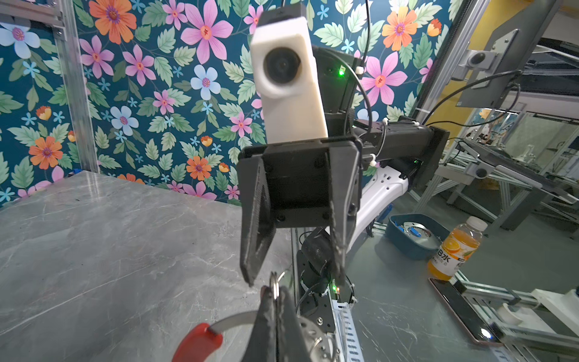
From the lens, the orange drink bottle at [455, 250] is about 57.7 centimeters away.
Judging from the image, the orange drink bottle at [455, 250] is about 20.6 centimeters long.
